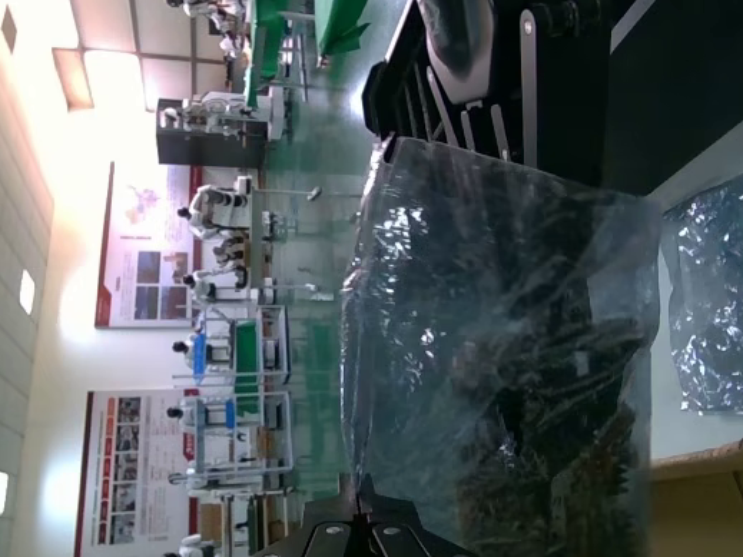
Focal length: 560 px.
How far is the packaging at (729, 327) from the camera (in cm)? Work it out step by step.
Actual span: about 17.3 cm
Edge pixels: (729, 182), (729, 413)
Apparent span = 413 - 182 = 231 px
Distance from the camera = focal length * actual span / apparent span = 560 * 17.3 / 231 = 41.9 cm
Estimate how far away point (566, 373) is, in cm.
20.1
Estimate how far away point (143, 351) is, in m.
7.437
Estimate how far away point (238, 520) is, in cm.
598.9
